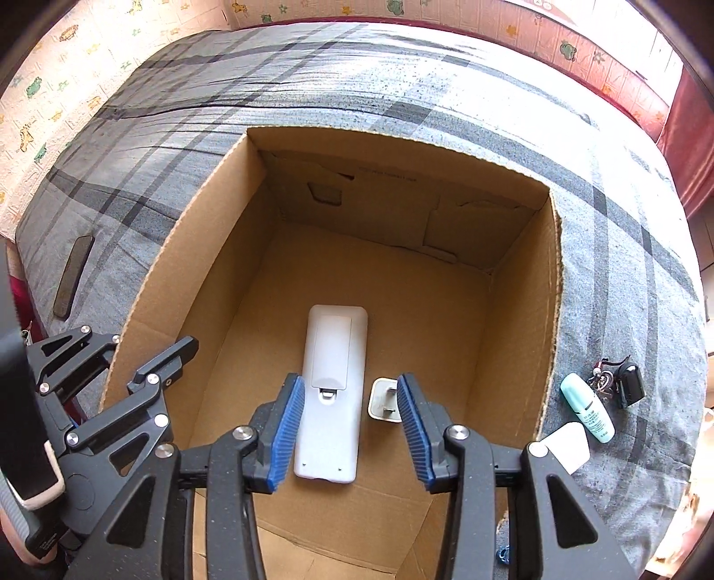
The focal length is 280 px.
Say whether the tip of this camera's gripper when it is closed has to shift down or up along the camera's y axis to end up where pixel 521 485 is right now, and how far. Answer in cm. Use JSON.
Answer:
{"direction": "down", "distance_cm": 1.8}

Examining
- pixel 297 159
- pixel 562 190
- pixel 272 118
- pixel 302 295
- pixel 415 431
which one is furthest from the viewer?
pixel 272 118

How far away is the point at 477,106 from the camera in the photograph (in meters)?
0.313

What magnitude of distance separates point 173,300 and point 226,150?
0.297 meters

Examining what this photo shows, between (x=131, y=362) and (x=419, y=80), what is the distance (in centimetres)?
54.6

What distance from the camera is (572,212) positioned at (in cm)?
24.1

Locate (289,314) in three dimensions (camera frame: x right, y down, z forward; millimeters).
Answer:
(-52, 4, 226)

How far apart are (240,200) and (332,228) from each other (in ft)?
0.303

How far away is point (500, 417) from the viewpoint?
12.9 centimetres

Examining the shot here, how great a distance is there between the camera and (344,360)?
192 millimetres

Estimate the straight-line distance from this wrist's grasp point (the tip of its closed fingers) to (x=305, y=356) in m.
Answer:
0.077

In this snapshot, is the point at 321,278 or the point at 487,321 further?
the point at 321,278

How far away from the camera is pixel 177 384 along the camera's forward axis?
171 millimetres

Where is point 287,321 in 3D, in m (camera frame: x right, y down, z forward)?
(-0.053, 0.009, 0.224)

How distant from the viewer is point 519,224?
0.523ft

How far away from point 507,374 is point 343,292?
0.142 m

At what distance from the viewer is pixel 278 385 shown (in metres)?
0.208

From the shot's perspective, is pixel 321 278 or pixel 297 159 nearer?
pixel 297 159

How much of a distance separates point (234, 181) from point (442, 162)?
5.46 inches

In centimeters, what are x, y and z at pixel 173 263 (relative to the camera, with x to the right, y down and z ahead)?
(-10.7, -2.8, 13.8)

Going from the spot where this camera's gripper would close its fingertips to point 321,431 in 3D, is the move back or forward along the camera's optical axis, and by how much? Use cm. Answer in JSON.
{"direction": "forward", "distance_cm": 4.9}

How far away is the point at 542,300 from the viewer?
119 millimetres

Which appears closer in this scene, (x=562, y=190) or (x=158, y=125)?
(x=562, y=190)

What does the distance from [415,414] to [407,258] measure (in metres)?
0.166

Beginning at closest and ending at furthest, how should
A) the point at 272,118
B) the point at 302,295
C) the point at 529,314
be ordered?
the point at 529,314
the point at 302,295
the point at 272,118

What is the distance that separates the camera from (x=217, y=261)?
0.592ft

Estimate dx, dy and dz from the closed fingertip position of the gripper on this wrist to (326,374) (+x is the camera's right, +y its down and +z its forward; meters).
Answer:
(-0.018, 0.009, 0.058)
